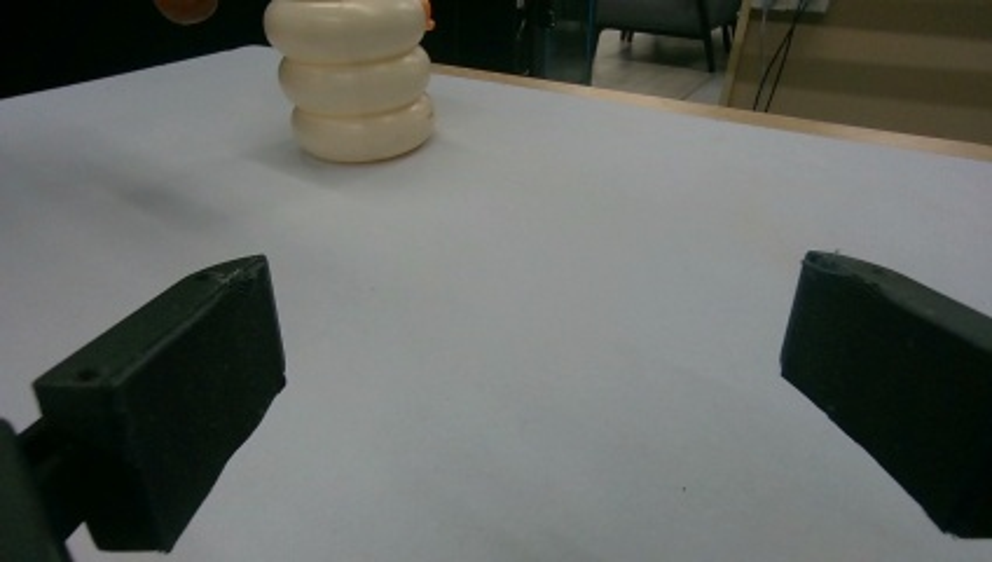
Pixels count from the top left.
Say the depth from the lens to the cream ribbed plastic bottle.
0.314 m.
